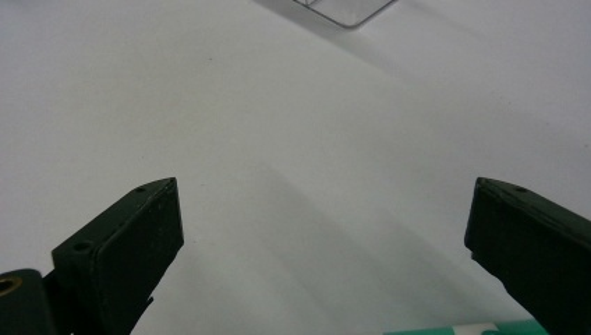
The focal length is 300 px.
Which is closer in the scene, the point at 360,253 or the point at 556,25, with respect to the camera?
the point at 360,253

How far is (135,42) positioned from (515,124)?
25.0 cm

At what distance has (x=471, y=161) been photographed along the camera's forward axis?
14.2 cm

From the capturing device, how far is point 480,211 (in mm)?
84

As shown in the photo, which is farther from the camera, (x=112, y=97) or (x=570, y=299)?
(x=112, y=97)

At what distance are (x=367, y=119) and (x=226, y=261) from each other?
0.328 ft

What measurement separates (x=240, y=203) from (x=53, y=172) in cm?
11.4

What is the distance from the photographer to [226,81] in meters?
0.190

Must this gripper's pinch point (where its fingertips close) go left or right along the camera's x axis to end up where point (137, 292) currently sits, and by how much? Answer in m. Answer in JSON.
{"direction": "left", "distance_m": 0.045}

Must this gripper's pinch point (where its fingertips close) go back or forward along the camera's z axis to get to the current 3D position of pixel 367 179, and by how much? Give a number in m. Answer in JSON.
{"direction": "forward", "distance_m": 0.031}

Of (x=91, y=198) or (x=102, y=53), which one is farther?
(x=102, y=53)

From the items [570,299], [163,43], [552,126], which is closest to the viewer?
[570,299]

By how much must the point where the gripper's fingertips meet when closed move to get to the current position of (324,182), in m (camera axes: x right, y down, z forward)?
(0.005, 0.001, 0.033)

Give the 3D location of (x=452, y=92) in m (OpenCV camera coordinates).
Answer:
(0.085, -0.040, 0.164)

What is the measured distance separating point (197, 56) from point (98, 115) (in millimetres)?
73

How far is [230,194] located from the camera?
5.84 inches

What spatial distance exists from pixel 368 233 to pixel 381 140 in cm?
5.0

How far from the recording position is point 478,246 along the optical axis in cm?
8.6

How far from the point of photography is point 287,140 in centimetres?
16.1

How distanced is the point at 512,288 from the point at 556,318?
0.011 m

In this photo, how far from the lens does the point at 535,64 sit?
0.547 ft

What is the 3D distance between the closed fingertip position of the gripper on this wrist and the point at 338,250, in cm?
3.4

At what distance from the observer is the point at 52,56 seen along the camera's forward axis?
0.751 feet

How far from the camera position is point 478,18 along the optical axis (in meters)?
0.191

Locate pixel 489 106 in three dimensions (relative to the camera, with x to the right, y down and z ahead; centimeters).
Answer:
(10.1, -3.1, 15.6)

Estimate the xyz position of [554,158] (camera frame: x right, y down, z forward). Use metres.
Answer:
(0.119, -0.004, 0.138)

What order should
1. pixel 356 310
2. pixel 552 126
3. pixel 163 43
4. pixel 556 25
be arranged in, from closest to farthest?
pixel 356 310 → pixel 552 126 → pixel 556 25 → pixel 163 43
